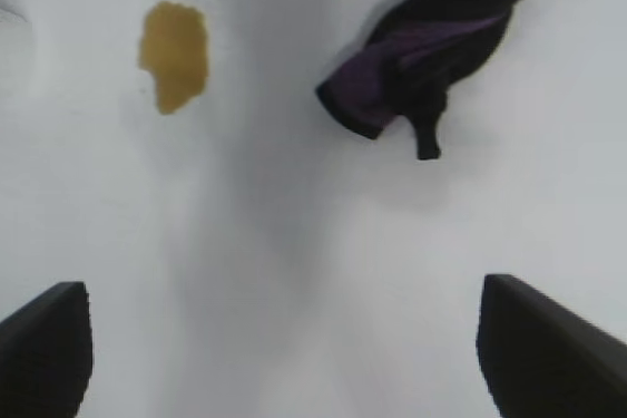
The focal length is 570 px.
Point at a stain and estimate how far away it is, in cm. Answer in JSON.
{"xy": [175, 41], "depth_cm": 32.7}
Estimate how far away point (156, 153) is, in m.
0.335
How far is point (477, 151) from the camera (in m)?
0.257
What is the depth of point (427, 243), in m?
0.269
